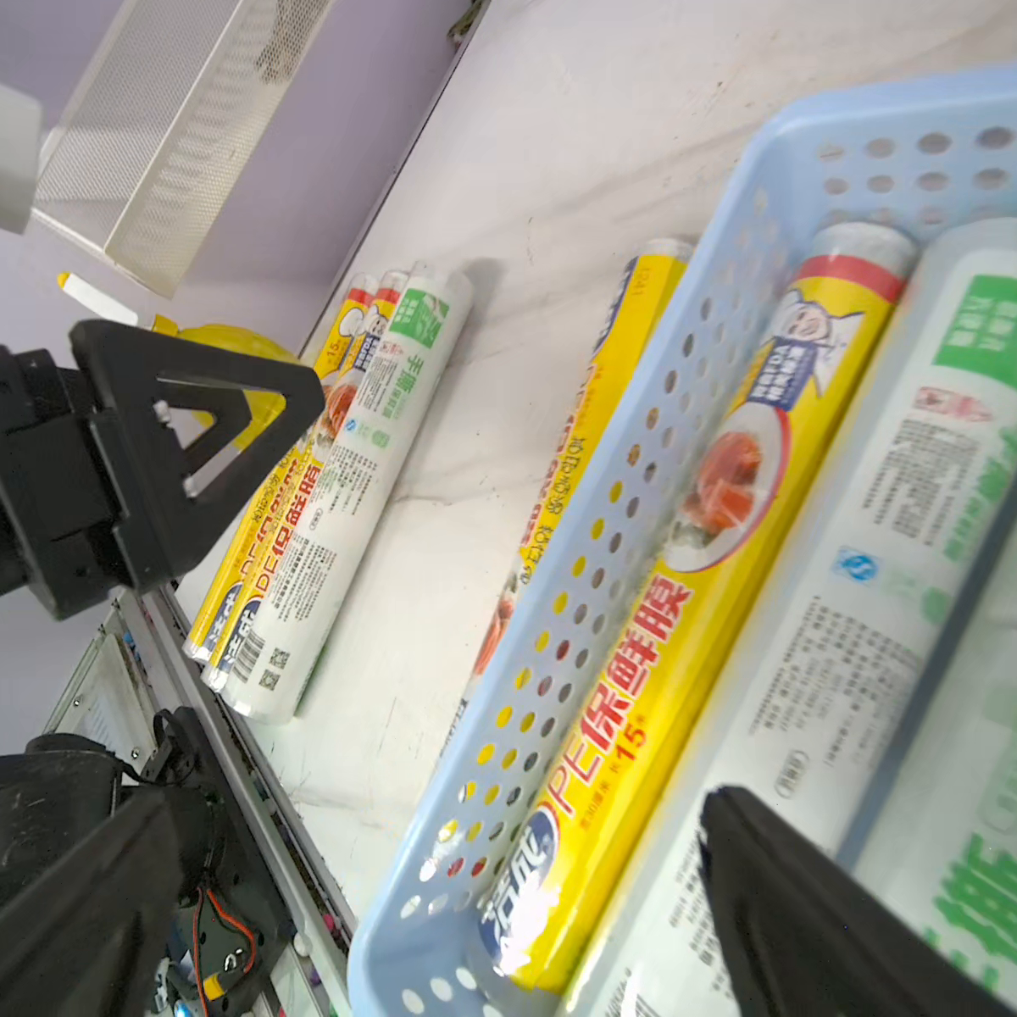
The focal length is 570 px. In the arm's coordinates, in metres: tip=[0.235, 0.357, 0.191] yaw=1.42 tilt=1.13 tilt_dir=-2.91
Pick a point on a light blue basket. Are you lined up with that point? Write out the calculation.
Light blue basket: pixel (930, 153)
Going straight down, the gripper lands at: (683, 842)
Error right in the image ≈ 0.128 m
Error up in the image ≈ 0.185 m
Image right, in the arm's axes = (cos(yaw), sin(yaw)) = (cos(1.42), sin(1.42)) = (0.150, 0.989)
Image up, in the arm's axes = (-sin(yaw), cos(yaw)) = (-0.989, 0.150)
Move = error right · image right + error up · image up = 0.128 · (0.150, 0.989) + 0.185 · (-0.989, 0.150) = (-0.164, 0.154) m
New position = tip + move = (0.235, 0.357) + (-0.164, 0.154) = (0.071, 0.511) m
Length of the move = √((-0.164)² + 0.154²) = 0.225 m
Lined up (within 0.02 m)? 0.225 ≥ 0.02, so no
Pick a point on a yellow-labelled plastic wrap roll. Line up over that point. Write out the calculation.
Yellow-labelled plastic wrap roll: pixel (761, 460)
Going straight down, the gripper lands at: (683, 842)
Error right in the image ≈ 0.052 m
Error up in the image ≈ 0.116 m
Image right, in the arm's axes = (cos(yaw), sin(yaw)) = (cos(1.42), sin(1.42)) = (0.150, 0.989)
Image up, in the arm's axes = (-sin(yaw), cos(yaw)) = (-0.989, 0.150)
Move = error right · image right + error up · image up = 0.052 · (0.150, 0.989) + 0.116 · (-0.989, 0.150) = (-0.107, 0.069) m
New position = tip + move = (0.235, 0.357) + (-0.107, 0.069) = (0.128, 0.426) m
Length of the move = √((-0.107)² + 0.069²) = 0.127 m
Lined up before the move (within 0.02 m)? 0.127 ≥ 0.02, so no
